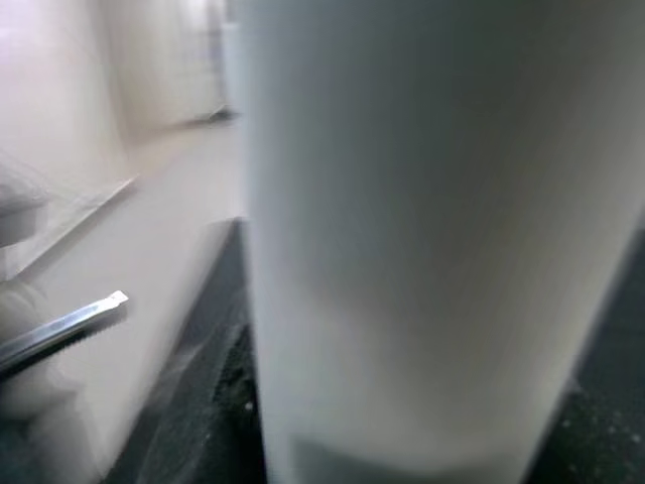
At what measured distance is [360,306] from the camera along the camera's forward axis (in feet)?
0.166

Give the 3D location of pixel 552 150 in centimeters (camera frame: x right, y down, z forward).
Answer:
(2.4, -0.9, 4.2)

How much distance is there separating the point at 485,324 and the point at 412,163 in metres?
0.023

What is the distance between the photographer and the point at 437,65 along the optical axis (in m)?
0.039

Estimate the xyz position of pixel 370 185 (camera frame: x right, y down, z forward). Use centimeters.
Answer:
(0.5, -0.6, 4.4)

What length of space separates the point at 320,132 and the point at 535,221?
26 millimetres

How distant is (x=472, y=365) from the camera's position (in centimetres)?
5.5

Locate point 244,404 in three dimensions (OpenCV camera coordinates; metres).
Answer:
(-0.012, 0.025, 0.061)

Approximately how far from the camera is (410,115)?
4.1 cm

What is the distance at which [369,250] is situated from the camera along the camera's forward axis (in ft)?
0.155

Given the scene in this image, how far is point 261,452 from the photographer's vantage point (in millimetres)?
62

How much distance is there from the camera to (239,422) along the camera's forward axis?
6.0cm

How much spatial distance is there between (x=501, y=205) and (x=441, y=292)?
1.2 cm

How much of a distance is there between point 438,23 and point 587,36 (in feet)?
0.045

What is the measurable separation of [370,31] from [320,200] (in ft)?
0.058

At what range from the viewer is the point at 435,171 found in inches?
1.69

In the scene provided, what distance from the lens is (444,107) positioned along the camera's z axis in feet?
0.132
